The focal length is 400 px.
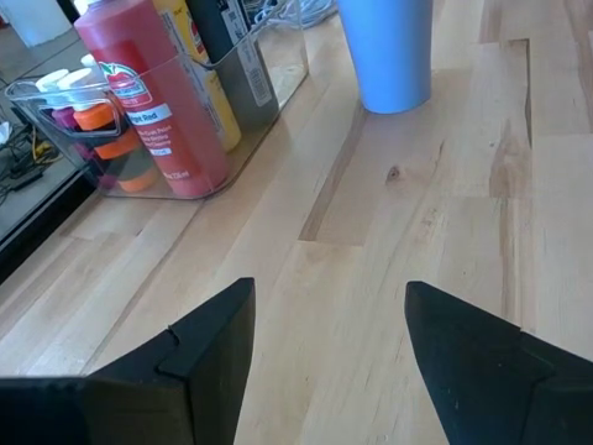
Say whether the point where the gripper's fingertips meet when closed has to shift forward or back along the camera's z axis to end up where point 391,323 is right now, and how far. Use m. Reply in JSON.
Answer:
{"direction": "forward", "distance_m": 0.087}

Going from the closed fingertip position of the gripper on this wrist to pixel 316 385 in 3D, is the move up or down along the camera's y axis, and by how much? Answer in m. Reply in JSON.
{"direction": "down", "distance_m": 0.055}

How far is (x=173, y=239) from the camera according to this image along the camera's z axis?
11.52 inches

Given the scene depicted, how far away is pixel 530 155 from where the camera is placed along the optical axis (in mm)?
254

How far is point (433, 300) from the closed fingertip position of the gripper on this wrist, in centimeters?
2.8

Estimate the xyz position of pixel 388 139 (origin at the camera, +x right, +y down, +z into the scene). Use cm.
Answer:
(7.1, -6.4, 30.8)

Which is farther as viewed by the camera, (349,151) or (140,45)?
(349,151)

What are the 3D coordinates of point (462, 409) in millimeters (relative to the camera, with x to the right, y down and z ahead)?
(32, 37, 77)

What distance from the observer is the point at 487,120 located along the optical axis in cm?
29.2

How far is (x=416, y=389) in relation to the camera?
170mm

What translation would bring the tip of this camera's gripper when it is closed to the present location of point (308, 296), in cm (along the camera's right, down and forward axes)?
(-0.3, 2.1, 11.3)

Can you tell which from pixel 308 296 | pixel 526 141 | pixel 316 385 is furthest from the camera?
pixel 526 141

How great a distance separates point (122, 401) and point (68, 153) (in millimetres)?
338

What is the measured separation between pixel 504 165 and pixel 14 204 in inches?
108.70

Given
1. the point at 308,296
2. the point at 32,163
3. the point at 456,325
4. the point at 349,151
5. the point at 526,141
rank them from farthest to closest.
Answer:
the point at 32,163 > the point at 349,151 > the point at 526,141 > the point at 308,296 > the point at 456,325

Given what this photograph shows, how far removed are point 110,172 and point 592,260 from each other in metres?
0.333

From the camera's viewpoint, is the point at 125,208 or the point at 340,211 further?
the point at 125,208

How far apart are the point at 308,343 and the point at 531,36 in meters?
0.349

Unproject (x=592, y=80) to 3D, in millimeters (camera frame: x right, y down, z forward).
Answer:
(216, -103, 291)

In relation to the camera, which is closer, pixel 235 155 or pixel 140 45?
pixel 140 45

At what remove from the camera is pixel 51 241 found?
13.22 inches

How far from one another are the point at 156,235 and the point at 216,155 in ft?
0.250

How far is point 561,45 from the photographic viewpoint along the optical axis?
33.8cm

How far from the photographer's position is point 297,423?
0.174 m

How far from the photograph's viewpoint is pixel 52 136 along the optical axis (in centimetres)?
31.2

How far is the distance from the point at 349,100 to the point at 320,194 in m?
0.130

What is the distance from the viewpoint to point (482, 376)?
70mm
